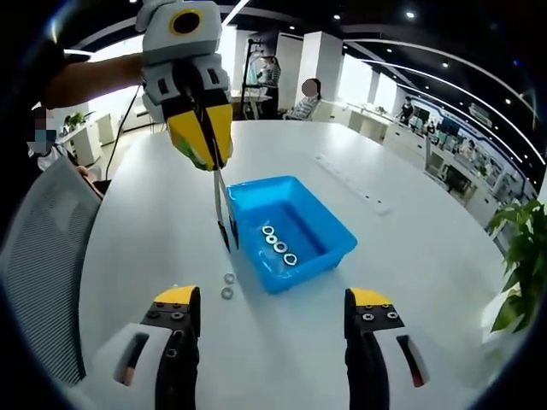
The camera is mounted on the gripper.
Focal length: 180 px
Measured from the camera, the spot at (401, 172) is 57.3 centimeters away.
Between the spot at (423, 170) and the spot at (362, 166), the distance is 137.5 centimeters.
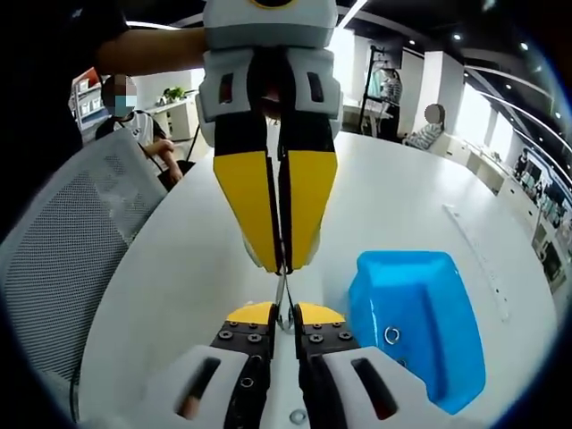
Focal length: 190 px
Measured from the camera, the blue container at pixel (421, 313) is 15.0 centimeters away.
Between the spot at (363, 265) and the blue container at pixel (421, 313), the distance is 10.8 centimeters.
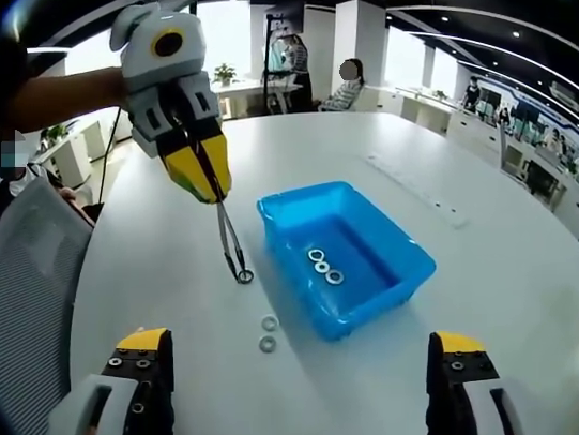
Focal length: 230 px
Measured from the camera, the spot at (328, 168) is 43.7 centimeters away.
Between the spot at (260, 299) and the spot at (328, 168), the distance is 30.6 centimeters.
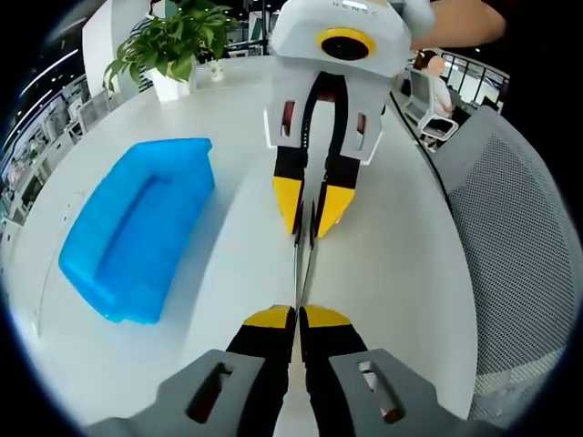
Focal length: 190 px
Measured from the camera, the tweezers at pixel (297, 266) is 14.4 centimeters away.
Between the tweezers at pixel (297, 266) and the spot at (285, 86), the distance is 13.1 centimeters.
